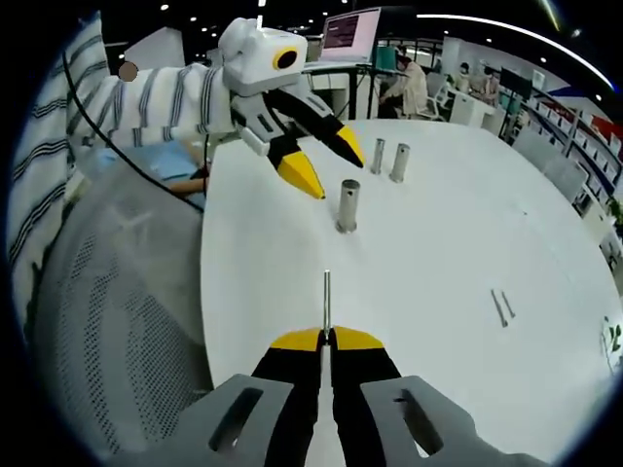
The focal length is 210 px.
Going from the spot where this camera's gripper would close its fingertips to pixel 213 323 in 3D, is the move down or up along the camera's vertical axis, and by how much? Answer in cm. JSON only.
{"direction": "down", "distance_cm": 2.5}

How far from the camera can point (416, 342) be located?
0.525 ft

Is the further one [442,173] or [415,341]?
[442,173]

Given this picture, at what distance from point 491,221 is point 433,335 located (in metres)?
0.24

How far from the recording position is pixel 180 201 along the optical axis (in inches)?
9.80

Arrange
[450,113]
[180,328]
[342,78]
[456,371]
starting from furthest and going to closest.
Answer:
[450,113], [342,78], [180,328], [456,371]

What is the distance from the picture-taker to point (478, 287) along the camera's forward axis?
19.1 cm

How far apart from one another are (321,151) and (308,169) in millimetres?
252

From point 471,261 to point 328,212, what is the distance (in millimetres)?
205

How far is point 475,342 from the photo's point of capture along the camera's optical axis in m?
0.15

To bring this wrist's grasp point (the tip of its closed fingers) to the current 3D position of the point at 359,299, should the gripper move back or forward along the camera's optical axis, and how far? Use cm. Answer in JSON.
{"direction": "forward", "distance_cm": 6.8}

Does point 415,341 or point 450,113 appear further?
point 450,113

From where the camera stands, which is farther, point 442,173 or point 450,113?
point 450,113

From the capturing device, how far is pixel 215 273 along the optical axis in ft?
0.70

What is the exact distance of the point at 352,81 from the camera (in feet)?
2.27

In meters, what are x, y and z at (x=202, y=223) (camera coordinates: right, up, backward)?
(-0.180, 0.021, -0.275)

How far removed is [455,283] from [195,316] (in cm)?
29.8

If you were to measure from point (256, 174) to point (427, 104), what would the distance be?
252.9cm

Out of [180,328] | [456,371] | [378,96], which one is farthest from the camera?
[378,96]

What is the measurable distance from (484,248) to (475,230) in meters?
0.04

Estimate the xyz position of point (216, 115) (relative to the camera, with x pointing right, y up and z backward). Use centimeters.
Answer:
(-12.9, 14.9, -19.5)

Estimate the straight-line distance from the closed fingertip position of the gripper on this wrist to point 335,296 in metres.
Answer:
0.07

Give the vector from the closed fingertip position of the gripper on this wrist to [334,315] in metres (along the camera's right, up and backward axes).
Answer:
(0.008, -0.012, -0.058)

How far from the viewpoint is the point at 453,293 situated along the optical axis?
0.622 feet

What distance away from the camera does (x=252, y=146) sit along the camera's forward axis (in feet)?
0.55

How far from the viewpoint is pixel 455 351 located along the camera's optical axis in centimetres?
14.8

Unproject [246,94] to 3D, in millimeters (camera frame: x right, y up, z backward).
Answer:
(-72, 136, -152)
